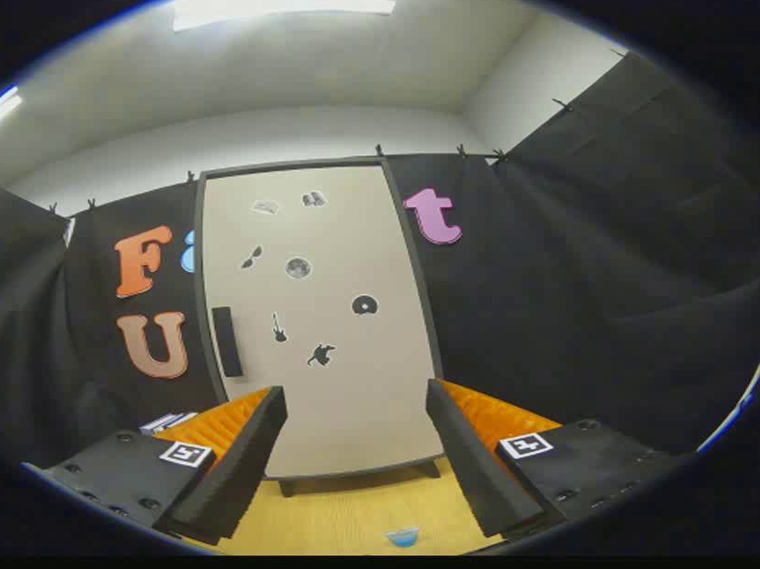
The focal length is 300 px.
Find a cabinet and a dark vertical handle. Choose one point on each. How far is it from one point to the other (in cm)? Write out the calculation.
Cabinet: at (319, 320), depth ≈ 49.7 cm
Dark vertical handle: at (226, 341), depth ≈ 45.3 cm
Offset in the image plane ≈ 15.3 cm
Depth offset = 49.7 - 45.3 = 4.4 cm
Total distance = sqrt(offset in the image plane^2 + depth offset^2) = sqrt(15.3^2 + 4.4^2) = 15.9 cm
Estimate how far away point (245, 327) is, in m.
0.47
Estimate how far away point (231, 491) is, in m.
0.07
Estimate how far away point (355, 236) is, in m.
0.55
